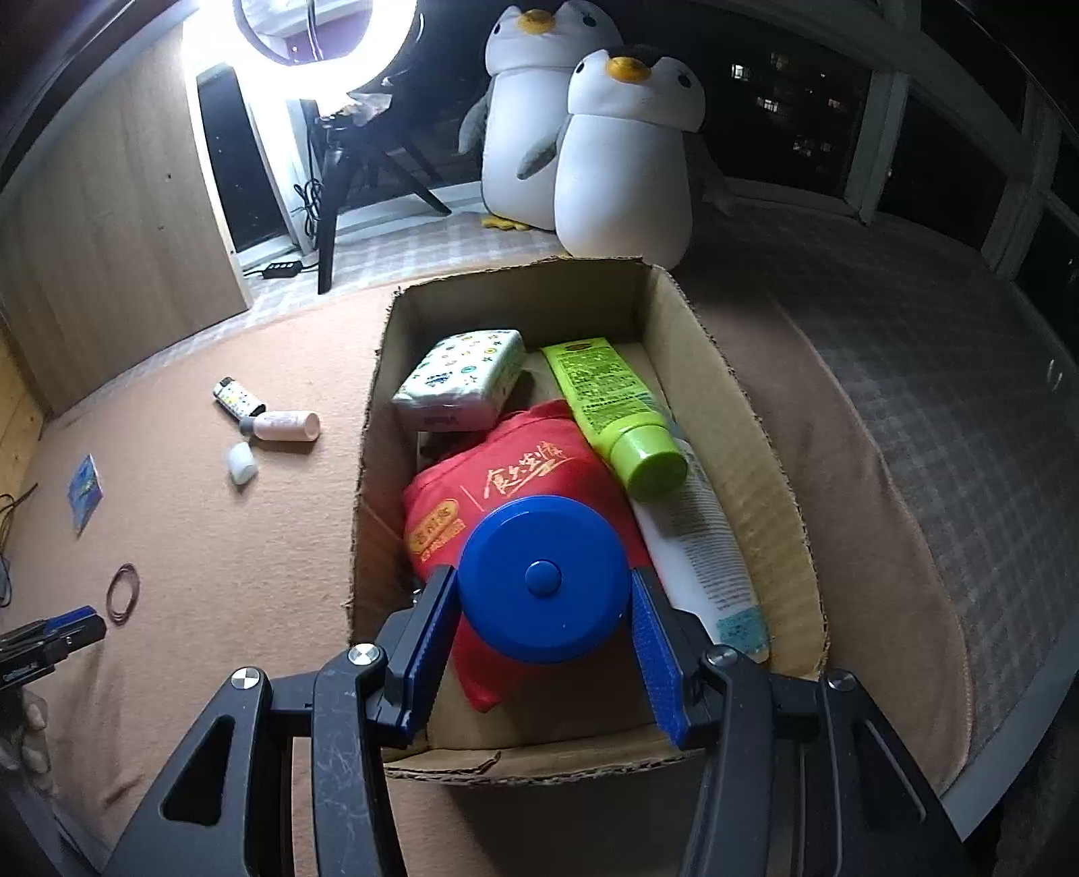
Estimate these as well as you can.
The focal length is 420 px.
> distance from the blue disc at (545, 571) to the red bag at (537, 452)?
7.8 cm.
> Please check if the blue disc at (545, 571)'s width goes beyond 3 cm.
Yes.
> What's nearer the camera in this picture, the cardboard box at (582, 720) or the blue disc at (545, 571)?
The blue disc.
